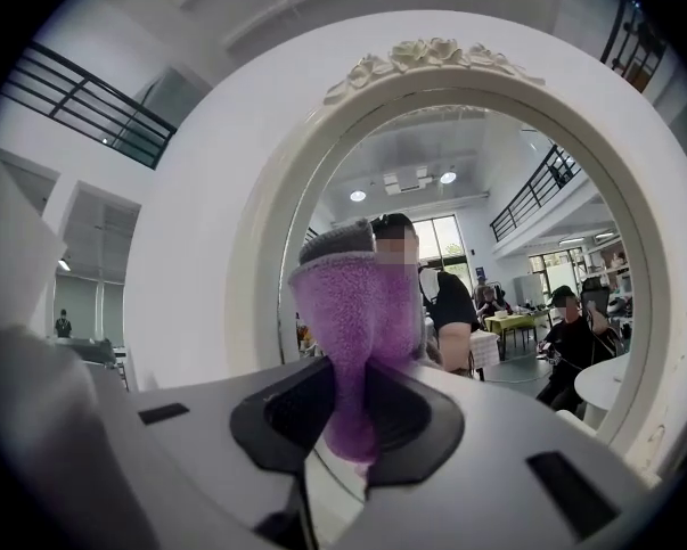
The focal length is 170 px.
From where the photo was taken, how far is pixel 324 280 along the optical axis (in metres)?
0.100

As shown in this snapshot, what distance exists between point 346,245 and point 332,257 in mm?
14

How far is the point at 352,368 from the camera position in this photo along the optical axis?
0.095m

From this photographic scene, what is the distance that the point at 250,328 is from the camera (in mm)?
140

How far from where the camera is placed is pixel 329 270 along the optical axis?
0.100 m

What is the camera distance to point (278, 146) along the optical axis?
167mm

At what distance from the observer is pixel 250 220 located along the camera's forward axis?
15.9 cm

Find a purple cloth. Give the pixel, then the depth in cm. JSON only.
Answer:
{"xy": [362, 325], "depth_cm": 9.7}

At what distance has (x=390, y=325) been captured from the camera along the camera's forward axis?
0.099 m

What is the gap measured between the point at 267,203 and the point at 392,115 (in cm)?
21.0

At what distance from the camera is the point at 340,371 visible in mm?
95

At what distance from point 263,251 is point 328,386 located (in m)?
0.126

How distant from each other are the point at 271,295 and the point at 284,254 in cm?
4.4

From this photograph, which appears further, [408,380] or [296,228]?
[296,228]

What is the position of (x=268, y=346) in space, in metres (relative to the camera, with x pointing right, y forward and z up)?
(-0.071, 0.148, -0.067)

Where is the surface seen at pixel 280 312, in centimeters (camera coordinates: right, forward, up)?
(-6.4, 16.8, -3.8)

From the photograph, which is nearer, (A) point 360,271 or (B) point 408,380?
(B) point 408,380

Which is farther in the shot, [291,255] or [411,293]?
[291,255]
